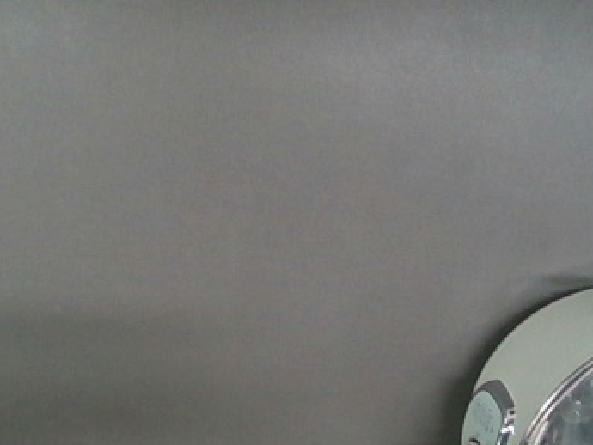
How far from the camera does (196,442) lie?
0.57 metres

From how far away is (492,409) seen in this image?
48.9 cm

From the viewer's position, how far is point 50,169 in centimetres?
54.7

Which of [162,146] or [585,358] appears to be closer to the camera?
[585,358]

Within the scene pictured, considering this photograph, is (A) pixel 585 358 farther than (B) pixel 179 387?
No

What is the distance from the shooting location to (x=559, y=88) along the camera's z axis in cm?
54.5

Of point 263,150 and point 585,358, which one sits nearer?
point 585,358

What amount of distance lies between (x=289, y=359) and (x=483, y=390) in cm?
16.3

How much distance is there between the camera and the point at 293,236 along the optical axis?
0.56m

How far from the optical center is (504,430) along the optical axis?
461 millimetres

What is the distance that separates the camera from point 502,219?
1.825ft

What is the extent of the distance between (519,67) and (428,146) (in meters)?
0.09

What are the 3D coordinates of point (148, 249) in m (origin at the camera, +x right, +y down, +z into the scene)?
(-0.124, 0.024, 0.555)

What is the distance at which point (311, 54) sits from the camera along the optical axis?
54.0 cm

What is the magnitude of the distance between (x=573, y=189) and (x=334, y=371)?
24.9 centimetres

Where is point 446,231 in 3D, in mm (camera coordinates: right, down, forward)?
(123, 8, 557)

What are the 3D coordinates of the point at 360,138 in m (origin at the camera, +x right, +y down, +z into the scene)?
(0.051, -0.066, 0.547)

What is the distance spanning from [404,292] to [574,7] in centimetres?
25.8

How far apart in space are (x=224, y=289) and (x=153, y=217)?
0.275ft

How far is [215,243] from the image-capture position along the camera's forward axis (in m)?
0.56

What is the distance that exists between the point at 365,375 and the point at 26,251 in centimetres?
30.8
